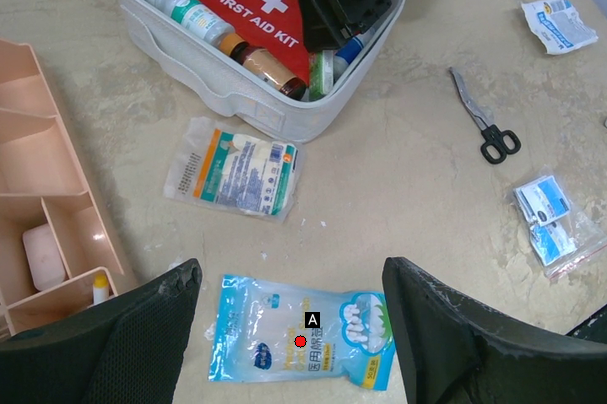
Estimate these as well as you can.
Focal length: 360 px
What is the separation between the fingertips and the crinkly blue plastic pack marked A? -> 21.1 centimetres.
